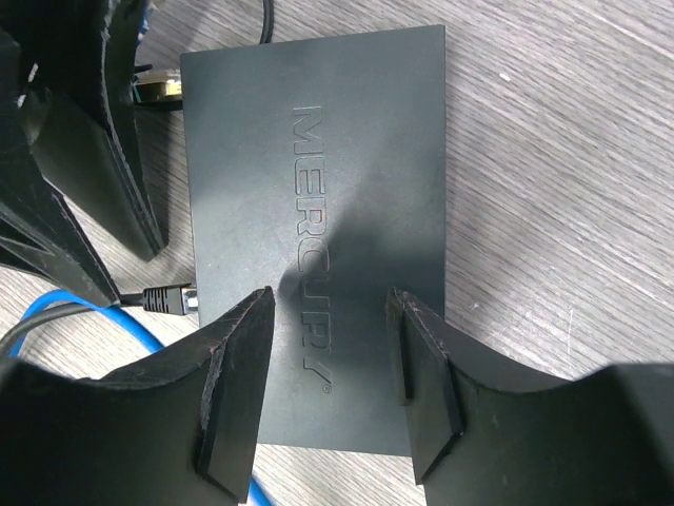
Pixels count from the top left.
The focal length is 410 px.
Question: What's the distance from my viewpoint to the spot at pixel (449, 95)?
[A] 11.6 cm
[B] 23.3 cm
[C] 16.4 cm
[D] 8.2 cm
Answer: [C] 16.4 cm

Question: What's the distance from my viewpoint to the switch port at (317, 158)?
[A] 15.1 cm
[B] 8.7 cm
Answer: [A] 15.1 cm

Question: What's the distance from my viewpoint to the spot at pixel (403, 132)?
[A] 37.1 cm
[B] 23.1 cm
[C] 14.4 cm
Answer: [C] 14.4 cm

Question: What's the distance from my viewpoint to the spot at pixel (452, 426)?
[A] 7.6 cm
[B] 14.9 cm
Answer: [A] 7.6 cm

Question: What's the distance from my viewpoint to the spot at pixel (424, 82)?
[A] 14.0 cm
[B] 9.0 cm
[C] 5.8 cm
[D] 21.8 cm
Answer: [A] 14.0 cm

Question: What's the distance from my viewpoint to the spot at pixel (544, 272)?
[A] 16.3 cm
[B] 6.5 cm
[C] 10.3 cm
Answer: [A] 16.3 cm

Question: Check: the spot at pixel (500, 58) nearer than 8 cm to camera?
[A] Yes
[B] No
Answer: [B] No

